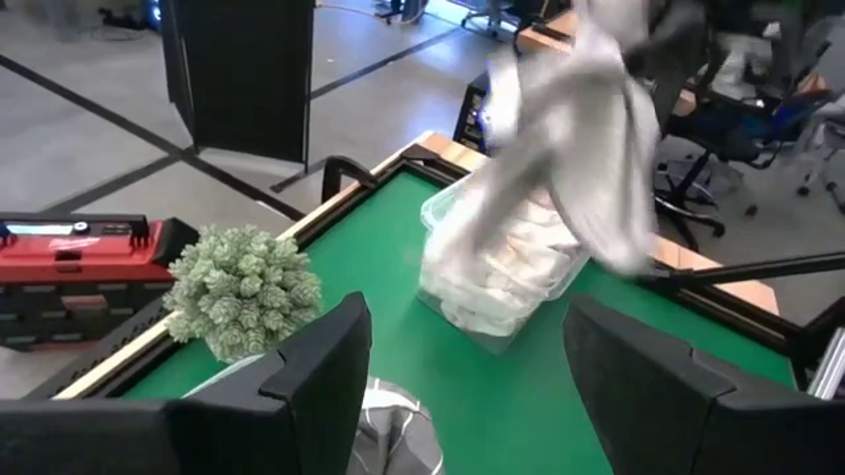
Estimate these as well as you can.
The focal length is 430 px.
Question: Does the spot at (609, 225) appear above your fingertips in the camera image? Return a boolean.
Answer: true

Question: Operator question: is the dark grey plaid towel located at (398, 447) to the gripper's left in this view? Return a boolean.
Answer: true

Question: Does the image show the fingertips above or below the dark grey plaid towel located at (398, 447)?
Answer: above

